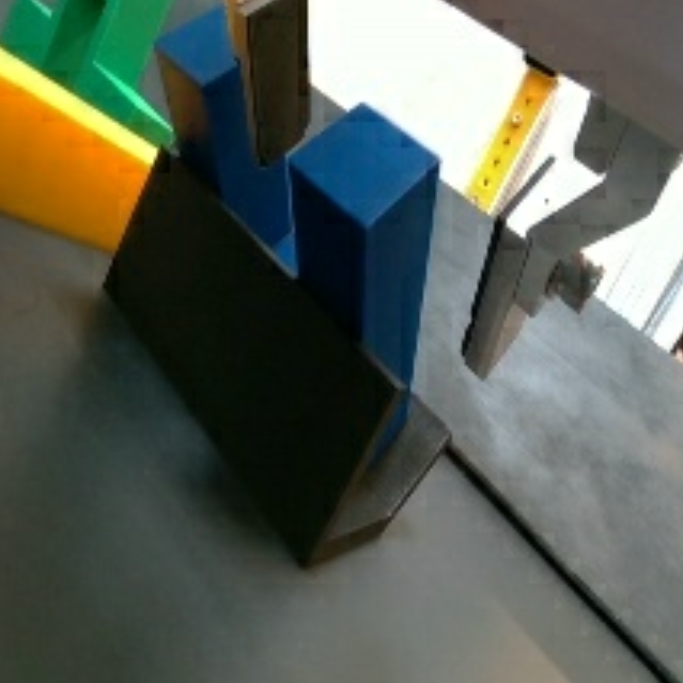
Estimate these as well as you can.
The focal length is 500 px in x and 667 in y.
- From where this photo was taken, how far away is pixel (671, 562)? In m, please.
= 0.325
- Which of pixel (190, 62) and pixel (120, 193) is at the front, depth-wise?
= pixel (190, 62)
- Is pixel (8, 8) set back farther from the camera than pixel (129, 642)?
= Yes
- Depth reading at pixel (161, 537)? In m, please.
= 0.116
- What distance separates pixel (101, 277) from the camera? In m, please.
= 0.203
- distance pixel (120, 193) and pixel (671, 562)
In m, please.
= 0.365
- What's the 3D distance pixel (8, 8) to pixel (190, 62)? In m, please.
= 0.319
